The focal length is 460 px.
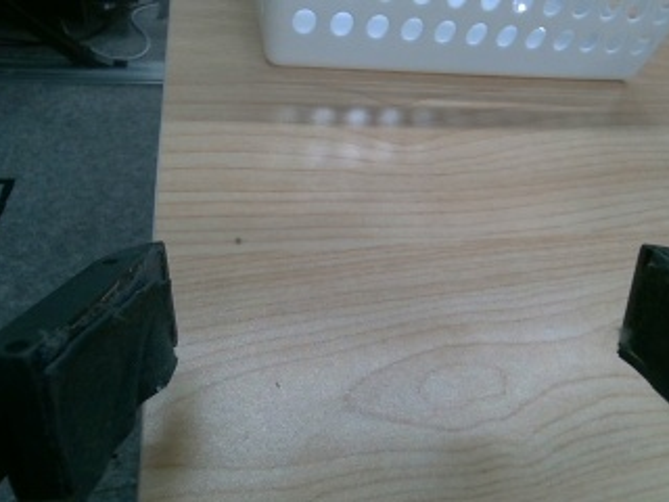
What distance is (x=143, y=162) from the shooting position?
1031mm

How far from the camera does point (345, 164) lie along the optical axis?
16.3 cm

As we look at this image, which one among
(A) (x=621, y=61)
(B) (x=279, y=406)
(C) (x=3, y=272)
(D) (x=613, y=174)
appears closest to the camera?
(B) (x=279, y=406)

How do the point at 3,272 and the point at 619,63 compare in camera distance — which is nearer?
the point at 619,63

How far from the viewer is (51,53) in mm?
1208

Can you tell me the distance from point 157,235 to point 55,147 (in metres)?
1.070

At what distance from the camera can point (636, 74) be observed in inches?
9.06

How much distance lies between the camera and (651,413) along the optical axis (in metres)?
0.121

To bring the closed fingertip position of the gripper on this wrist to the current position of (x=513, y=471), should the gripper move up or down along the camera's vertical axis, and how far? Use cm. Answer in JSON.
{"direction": "down", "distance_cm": 4.6}

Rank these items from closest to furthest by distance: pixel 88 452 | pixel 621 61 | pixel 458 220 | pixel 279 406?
pixel 88 452 < pixel 279 406 < pixel 458 220 < pixel 621 61

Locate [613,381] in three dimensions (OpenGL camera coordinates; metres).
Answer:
(0.080, -0.037, -0.126)

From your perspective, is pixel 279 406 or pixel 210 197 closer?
pixel 279 406

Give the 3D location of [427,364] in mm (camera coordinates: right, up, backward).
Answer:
(25, -31, -121)

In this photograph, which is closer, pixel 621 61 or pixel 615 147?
pixel 615 147

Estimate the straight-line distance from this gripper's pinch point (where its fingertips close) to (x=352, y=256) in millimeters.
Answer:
28

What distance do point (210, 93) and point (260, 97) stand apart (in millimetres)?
19

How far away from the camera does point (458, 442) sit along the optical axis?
11.0cm

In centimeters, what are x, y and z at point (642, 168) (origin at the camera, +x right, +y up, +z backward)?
(13.4, 3.6, -19.0)

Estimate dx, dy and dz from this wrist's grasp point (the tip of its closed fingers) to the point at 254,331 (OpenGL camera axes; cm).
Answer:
(-3.5, -1.4, -0.7)

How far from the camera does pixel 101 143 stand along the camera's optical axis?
41.17 inches

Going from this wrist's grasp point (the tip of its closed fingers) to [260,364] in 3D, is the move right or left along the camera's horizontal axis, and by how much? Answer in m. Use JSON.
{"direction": "left", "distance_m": 0.032}

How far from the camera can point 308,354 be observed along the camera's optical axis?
118 millimetres

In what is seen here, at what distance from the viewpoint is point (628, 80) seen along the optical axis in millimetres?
237

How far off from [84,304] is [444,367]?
8.9 centimetres

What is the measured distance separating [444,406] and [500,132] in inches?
4.90

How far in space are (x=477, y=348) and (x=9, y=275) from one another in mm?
927

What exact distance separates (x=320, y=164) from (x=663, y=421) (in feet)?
0.425
